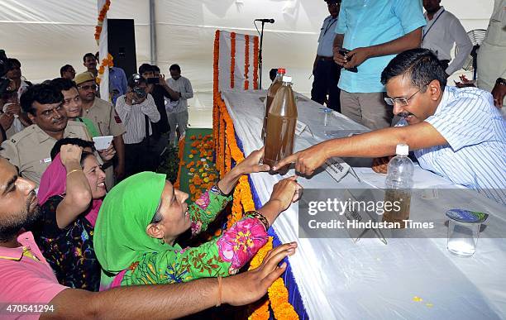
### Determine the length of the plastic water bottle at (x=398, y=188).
0.27 m or so.

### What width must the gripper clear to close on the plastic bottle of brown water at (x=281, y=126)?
Best guess: 0.10 m.

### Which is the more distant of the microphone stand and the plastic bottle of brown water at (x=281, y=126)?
I'd go with the microphone stand.

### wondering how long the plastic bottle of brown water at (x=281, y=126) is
0.34 m or so.

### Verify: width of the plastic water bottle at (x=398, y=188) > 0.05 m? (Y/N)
Y

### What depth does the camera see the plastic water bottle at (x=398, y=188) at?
The depth is 2.00 m.

